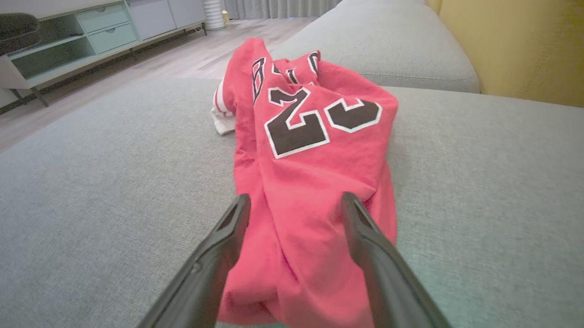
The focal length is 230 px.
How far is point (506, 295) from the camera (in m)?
0.12
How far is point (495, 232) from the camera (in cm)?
14.8
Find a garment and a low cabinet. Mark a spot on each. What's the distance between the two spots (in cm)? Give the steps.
Garment: pixel (310, 150), depth ~ 16.5 cm
Low cabinet: pixel (73, 41), depth ~ 164.4 cm
Offset across the image ~ 202.2 cm
Depth offset = 164.4 - 16.5 = 147.9 cm
Distance = sqrt(offset across the image**2 + depth offset**2) = sqrt(202.2**2 + 147.9**2) = 250.5 cm
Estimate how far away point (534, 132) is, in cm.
22.4
